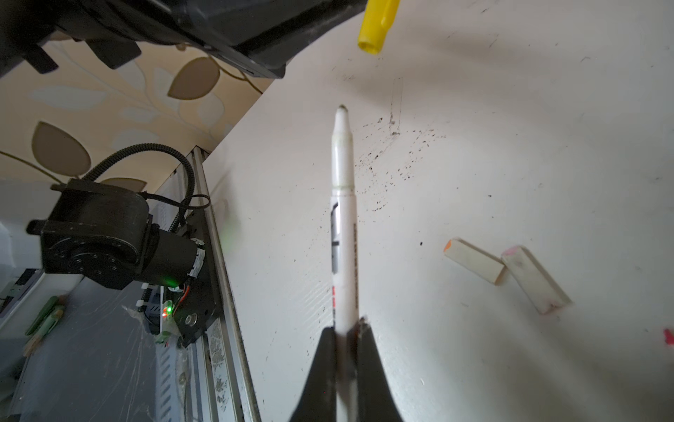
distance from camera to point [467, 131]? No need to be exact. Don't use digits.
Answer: two hundred seventeen millimetres
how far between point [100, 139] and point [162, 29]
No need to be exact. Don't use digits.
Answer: five hundred twenty-four millimetres
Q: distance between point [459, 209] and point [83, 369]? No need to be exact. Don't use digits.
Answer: six hundred five millimetres
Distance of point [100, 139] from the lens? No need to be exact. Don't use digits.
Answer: four hundred fifty-eight millimetres
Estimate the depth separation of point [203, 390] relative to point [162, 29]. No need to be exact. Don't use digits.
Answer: one hundred thirty-five millimetres
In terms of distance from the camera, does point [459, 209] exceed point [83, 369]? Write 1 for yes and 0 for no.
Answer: 0
